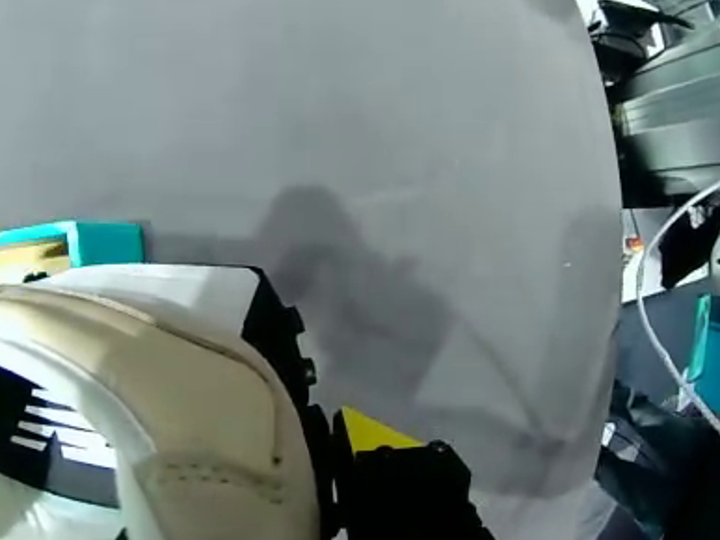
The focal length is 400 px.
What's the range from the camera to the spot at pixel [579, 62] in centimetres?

43.6 cm.

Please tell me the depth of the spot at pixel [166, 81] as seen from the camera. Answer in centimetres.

32.8 cm.

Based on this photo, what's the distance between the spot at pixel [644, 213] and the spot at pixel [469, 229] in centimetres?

67.6 cm.

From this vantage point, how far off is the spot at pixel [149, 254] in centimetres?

34.3 cm.

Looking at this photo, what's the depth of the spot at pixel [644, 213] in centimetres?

76.1 cm.

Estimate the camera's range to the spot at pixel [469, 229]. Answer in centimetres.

41.4 cm.

